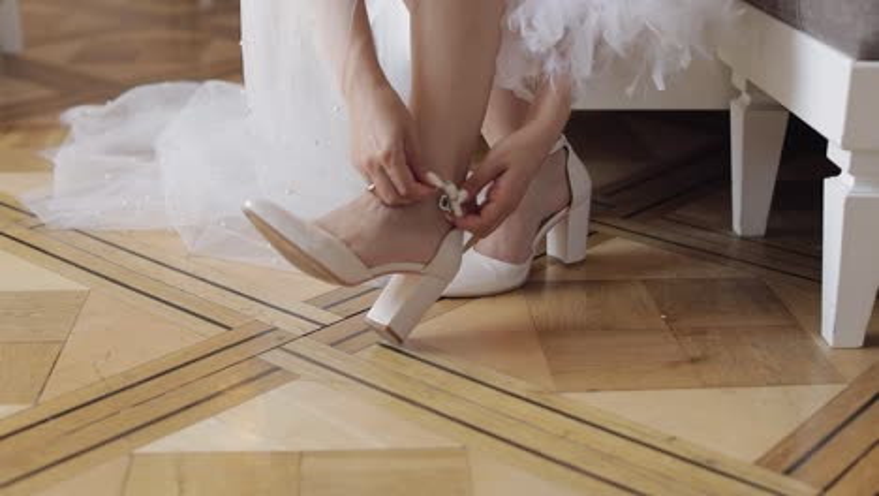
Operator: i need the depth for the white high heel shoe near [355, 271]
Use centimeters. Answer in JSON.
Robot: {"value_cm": 183.8}
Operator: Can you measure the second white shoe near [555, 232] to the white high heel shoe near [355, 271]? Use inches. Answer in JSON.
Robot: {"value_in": 15.3}
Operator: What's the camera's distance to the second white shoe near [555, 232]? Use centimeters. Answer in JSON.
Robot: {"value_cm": 215.9}
